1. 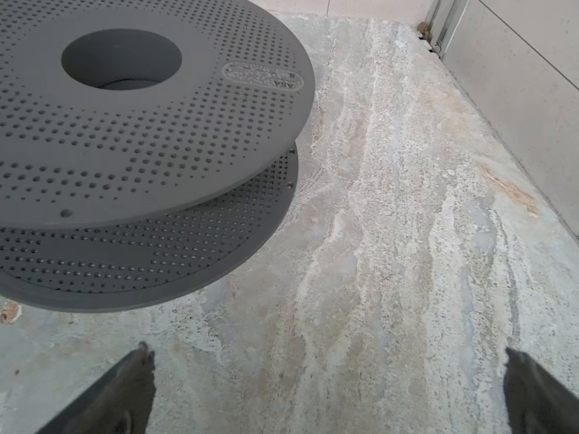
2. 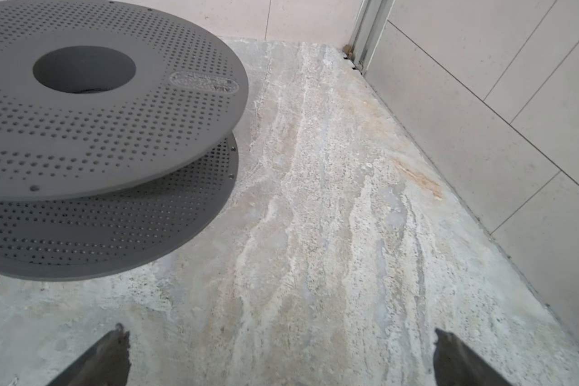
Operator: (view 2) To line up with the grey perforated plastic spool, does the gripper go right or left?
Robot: left
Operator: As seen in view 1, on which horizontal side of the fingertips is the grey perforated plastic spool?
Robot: left
